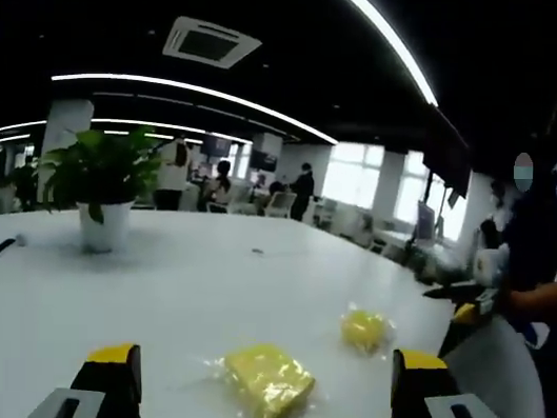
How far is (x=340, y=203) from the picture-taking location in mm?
5238

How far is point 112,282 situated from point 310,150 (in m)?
6.564

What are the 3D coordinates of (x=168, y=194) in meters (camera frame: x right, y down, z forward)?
(-1.384, -0.225, 2.601)

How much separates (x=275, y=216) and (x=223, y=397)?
3300 mm

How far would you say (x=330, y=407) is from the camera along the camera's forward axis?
0.179 metres

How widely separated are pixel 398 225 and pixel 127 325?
492.2 centimetres

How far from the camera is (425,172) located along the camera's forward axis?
158.61 inches

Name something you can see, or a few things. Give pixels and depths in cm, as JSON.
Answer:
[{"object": "worktop", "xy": [182, 286], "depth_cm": 38.9}, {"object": "rectangular block", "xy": [269, 378], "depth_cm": 17.8}]

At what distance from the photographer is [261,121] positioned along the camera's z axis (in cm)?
569.8

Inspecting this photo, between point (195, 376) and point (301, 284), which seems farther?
point (301, 284)

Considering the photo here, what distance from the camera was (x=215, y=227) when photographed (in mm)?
889

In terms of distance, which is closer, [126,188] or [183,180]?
[126,188]

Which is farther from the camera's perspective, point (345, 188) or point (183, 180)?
point (345, 188)

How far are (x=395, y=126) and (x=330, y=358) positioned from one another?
186.45 inches

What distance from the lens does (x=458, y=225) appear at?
128.04 inches

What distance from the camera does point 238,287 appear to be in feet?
1.459

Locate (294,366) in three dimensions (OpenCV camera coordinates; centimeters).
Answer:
(2.0, 17.5, 20.4)

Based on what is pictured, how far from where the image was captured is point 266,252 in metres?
0.727
